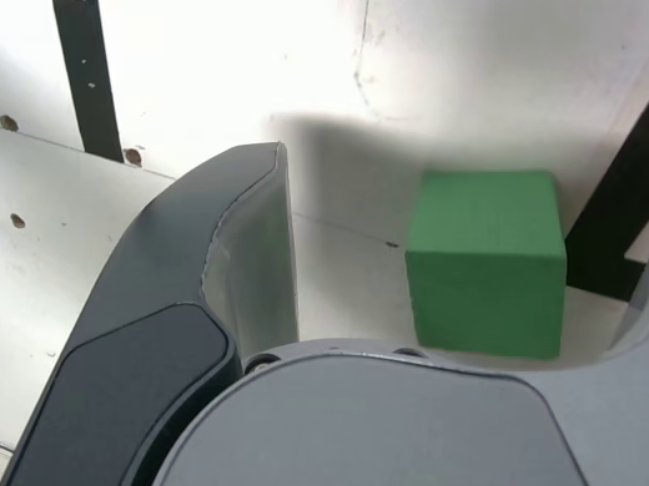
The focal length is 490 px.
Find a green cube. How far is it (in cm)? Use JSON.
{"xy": [486, 247], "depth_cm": 12.6}
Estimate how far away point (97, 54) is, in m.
0.18
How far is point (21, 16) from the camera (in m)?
0.18
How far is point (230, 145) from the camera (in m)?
0.18
